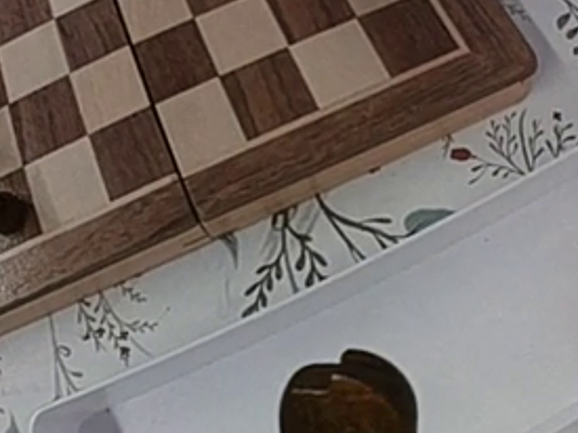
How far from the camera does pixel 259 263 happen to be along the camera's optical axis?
278 millimetres

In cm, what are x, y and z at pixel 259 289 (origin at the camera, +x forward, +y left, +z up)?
(27.5, 1.1, -2.8)

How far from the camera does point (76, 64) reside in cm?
28.5

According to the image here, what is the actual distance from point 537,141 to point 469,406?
0.109m

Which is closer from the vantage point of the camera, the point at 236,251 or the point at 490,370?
the point at 490,370

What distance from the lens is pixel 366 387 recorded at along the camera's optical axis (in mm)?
85

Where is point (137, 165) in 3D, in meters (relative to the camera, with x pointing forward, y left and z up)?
(0.267, 0.057, 0.019)

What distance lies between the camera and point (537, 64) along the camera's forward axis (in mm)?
262

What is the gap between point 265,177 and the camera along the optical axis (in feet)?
0.849

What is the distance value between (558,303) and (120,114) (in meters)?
0.182

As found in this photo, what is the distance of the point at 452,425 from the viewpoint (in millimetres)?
247

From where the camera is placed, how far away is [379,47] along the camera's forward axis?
0.270 meters

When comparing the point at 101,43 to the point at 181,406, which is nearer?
the point at 181,406

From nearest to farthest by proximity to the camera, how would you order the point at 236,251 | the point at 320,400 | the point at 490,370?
the point at 320,400 → the point at 490,370 → the point at 236,251

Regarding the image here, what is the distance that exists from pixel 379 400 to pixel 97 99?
22.2cm

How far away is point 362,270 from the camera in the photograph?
23.9cm

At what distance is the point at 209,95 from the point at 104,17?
0.063m

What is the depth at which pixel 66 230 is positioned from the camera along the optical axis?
0.263 metres

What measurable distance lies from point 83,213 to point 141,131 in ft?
0.127

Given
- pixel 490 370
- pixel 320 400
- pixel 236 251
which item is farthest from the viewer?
pixel 236 251

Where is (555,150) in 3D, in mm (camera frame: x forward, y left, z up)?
(275, -108, 25)

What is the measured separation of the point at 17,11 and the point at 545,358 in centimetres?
26.3

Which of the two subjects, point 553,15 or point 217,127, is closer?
point 217,127
